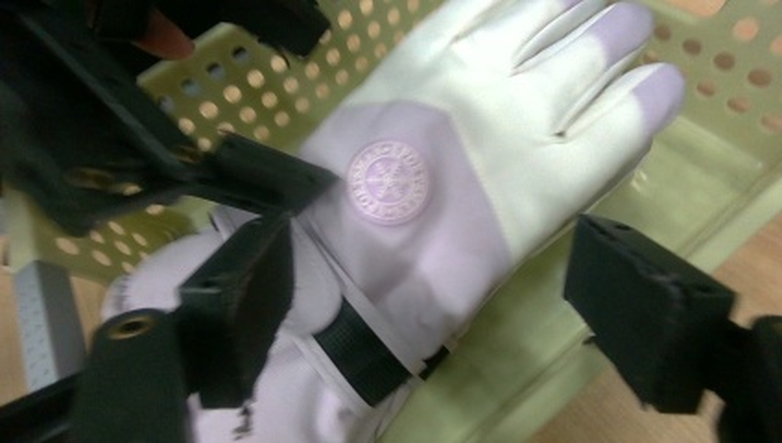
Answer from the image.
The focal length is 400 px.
What's the range from the camera to the glove @ (498, 124)?
=> 139 millimeters
the round embossed badge @ (390, 183), width
=> 27 millimeters
How far off is the basket @ (699, 198) from whoever took this picture?
=> 188 millimeters
Where along the depth axis is the black strap @ (375, 373), counting from the camera?
=> 122 millimeters
